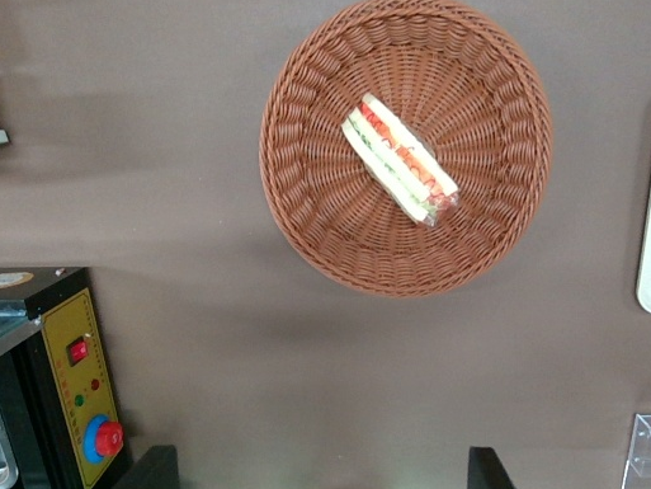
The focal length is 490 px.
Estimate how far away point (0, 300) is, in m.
0.486
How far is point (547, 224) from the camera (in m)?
0.569
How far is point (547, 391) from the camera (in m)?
0.645
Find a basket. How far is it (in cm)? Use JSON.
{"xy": [494, 150], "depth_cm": 53.0}
